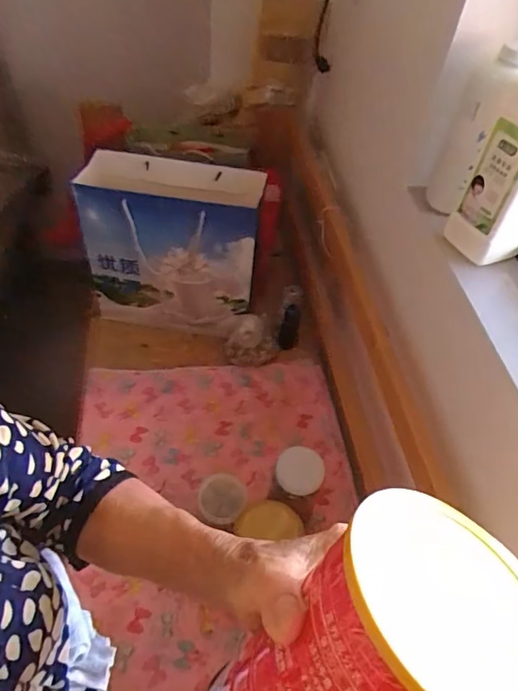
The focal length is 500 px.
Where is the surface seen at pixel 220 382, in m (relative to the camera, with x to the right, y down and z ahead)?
(-0.081, 0.076, 1.027)

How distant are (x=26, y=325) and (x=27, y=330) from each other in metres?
0.014

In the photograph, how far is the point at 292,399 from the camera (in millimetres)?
1028

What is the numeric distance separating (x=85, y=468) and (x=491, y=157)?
535mm

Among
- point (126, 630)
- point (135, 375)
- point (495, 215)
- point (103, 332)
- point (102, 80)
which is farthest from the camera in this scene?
point (102, 80)

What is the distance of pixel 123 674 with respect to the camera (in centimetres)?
68.5

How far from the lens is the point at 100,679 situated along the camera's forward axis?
1.275 feet

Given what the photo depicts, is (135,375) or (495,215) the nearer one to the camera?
(495,215)

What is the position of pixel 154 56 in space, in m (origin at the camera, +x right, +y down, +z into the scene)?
(-0.289, -0.797, 1.372)

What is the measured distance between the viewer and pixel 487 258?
62.0 centimetres

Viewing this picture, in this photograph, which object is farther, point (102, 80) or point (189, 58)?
point (102, 80)

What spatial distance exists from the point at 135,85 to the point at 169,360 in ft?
2.963

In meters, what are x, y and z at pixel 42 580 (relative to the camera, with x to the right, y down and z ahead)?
(-0.146, 0.157, 0.334)

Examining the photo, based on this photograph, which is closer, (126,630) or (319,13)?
(126,630)

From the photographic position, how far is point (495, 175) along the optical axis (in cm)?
56.8

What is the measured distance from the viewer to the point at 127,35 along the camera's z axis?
134.7cm

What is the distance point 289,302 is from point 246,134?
42.3 cm

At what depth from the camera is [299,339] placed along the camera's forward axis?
1071 millimetres

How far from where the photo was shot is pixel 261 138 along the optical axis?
46.22 inches

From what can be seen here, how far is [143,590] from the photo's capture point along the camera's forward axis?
29.65 inches

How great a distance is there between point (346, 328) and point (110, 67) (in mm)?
1081

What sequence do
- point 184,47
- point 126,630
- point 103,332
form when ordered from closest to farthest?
point 126,630 → point 103,332 → point 184,47

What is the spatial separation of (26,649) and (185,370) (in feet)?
2.462
